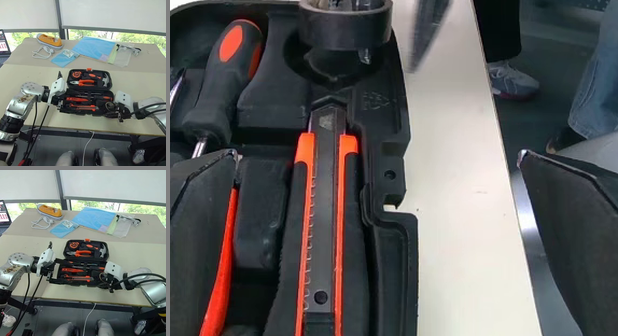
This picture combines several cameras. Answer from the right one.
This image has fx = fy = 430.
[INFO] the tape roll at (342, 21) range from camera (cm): 19.4
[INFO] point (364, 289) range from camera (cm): 16.4
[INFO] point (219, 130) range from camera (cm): 19.4
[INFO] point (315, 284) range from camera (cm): 16.1
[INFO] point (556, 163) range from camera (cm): 9.3
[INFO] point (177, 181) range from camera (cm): 7.4
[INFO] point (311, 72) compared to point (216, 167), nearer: point (216, 167)
